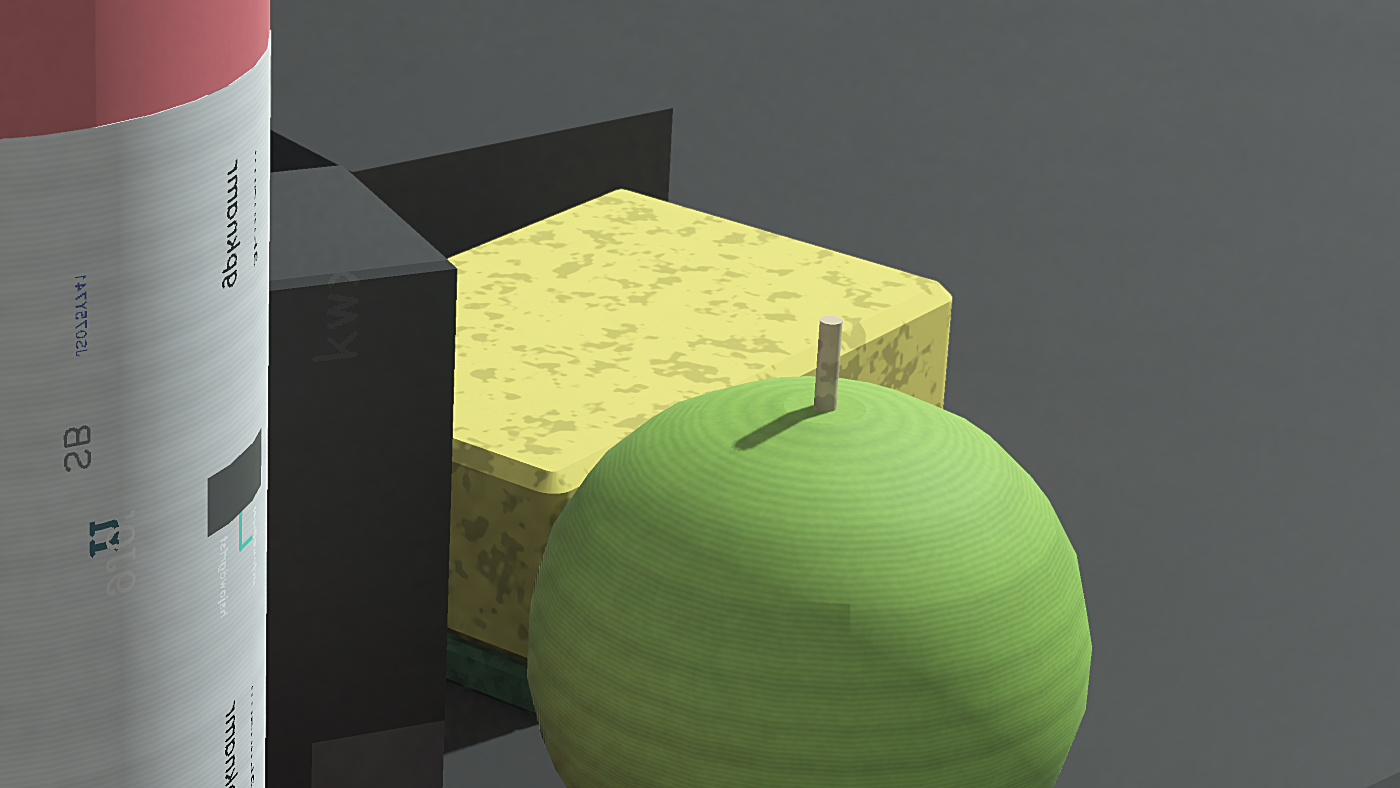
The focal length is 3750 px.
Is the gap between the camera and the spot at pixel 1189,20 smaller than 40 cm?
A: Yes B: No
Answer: B
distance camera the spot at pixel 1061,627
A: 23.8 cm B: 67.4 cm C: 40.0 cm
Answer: C
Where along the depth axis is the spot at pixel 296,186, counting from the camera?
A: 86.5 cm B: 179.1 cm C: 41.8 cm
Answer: C
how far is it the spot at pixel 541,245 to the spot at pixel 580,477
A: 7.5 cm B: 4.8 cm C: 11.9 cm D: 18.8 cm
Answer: A
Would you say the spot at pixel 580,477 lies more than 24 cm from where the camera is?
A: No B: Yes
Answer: B
